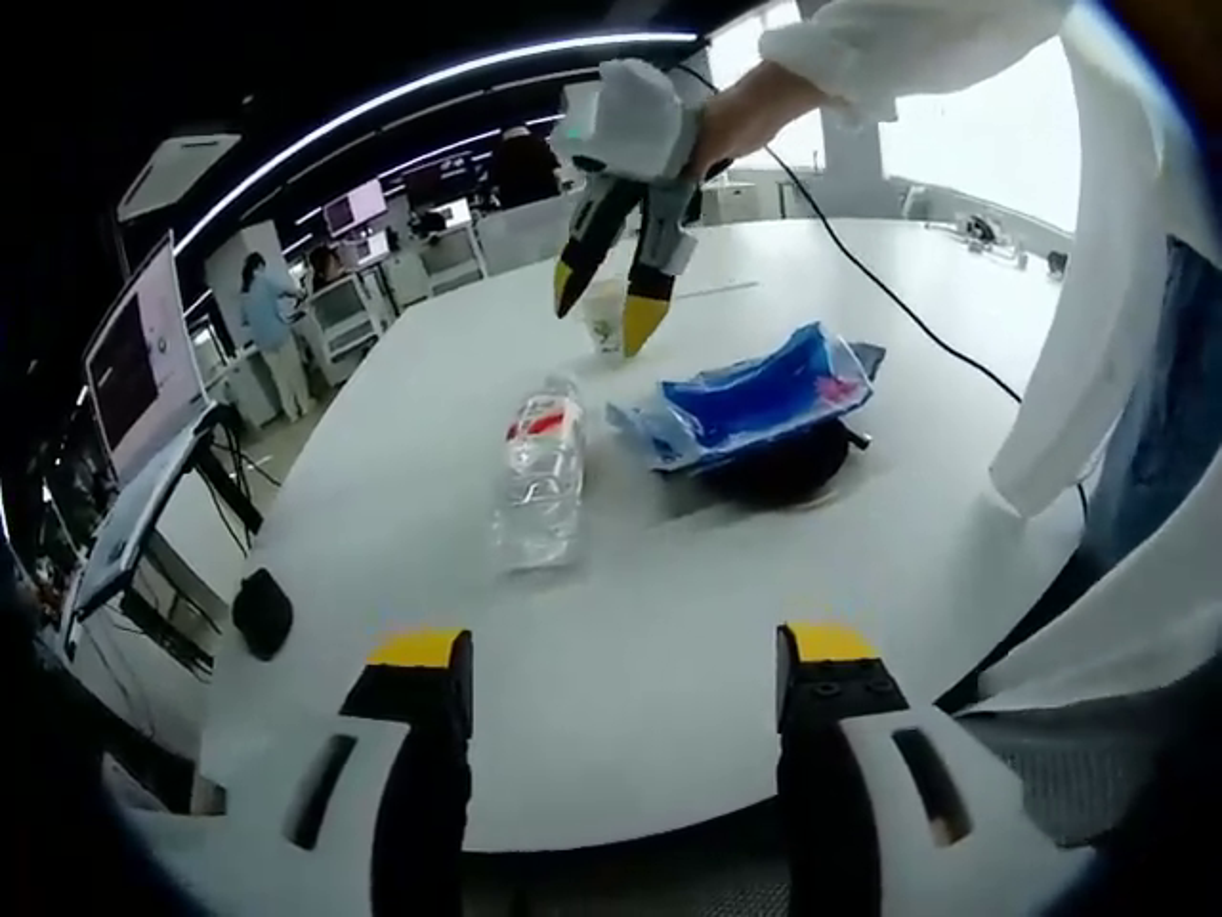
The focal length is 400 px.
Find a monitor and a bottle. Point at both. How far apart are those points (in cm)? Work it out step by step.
Monitor: pixel (363, 201), depth: about 237.1 cm
Bottle: pixel (537, 520), depth: about 24.4 cm
Offset in the image plane: about 308.2 cm
Depth offset = 237.1 - 24.4 = 212.7 cm
Distance = sqrt(offset in the image plane^2 + depth offset^2) = sqrt(308.2^2 + 212.7^2) = 374.5 cm
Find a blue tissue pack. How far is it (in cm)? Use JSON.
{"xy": [697, 421], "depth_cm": 25.5}
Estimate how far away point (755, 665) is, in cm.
17.0
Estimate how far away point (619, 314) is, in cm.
39.1
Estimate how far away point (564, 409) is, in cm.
27.9
